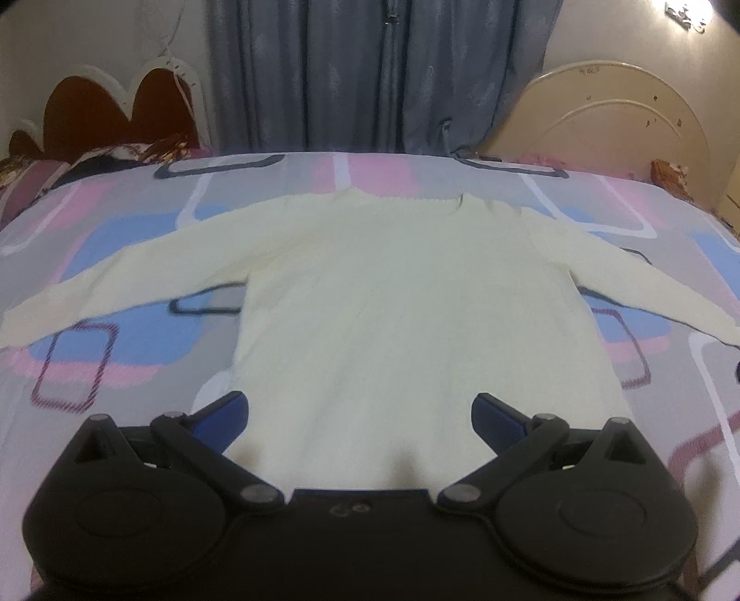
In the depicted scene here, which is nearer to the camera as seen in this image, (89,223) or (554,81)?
(89,223)

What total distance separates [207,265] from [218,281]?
3.2cm

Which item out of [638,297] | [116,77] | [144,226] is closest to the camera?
[638,297]

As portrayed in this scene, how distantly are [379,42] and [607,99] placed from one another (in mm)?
1088

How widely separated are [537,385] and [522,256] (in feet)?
0.547

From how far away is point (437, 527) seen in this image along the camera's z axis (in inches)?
2.01

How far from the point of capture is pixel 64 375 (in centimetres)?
24.3

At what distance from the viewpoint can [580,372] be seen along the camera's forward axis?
26.2 centimetres

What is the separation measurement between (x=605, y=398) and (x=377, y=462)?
212 mm

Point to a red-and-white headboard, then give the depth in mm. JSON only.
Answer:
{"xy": [116, 107], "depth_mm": 1031}

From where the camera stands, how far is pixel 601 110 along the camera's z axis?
1106 millimetres

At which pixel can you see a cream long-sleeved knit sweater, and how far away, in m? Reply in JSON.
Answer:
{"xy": [416, 296], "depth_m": 0.320}

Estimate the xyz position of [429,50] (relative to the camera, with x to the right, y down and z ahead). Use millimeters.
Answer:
(262, -963, 978)

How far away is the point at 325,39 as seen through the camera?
965 millimetres

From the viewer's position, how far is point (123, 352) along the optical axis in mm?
271

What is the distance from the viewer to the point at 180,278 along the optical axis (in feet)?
1.104

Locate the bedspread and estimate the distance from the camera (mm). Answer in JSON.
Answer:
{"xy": [93, 333], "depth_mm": 280}

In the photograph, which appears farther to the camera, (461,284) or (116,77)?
(116,77)

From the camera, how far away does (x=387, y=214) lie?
1.355 ft

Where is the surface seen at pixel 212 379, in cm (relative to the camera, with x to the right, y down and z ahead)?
(-11.8, 5.5, 26.0)
